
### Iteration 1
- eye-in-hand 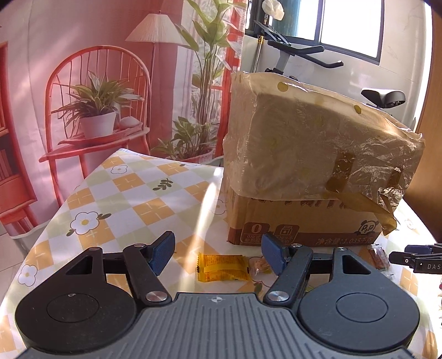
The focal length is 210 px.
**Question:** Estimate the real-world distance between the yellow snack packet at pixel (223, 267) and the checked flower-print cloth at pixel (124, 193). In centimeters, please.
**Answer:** 23 centimetres.

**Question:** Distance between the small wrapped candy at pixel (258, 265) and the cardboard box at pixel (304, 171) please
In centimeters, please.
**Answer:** 14 centimetres.

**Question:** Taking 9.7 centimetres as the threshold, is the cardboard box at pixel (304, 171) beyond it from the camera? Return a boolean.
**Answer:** True


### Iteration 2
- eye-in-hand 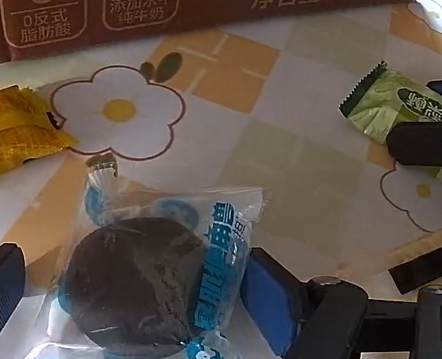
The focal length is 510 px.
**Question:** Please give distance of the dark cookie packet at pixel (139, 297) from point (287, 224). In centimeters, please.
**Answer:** 8 centimetres.

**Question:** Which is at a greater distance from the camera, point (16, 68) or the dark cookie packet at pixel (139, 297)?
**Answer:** Point (16, 68).

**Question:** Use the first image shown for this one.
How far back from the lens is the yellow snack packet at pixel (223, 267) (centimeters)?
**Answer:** 25 centimetres.


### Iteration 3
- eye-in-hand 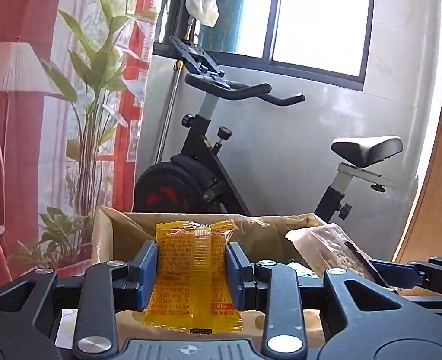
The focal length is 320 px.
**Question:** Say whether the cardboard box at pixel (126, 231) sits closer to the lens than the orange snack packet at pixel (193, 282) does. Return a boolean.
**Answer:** False

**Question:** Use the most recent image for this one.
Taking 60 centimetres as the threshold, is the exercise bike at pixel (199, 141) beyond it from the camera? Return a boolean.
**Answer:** True

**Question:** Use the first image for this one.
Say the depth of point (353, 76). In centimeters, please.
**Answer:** 91 centimetres.

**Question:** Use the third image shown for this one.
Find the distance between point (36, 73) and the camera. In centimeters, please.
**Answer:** 66 centimetres.

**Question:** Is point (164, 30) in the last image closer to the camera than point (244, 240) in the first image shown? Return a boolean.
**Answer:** False

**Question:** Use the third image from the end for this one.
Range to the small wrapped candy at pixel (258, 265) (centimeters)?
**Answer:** 27 centimetres.

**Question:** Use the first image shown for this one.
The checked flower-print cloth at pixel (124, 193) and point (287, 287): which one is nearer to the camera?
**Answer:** Point (287, 287).

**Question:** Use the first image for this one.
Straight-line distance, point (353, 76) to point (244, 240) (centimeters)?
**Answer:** 123 centimetres.

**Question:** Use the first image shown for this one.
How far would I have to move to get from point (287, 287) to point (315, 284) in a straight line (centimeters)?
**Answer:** 22 centimetres.

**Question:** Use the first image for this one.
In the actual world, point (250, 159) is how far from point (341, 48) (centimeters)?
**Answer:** 143 centimetres.

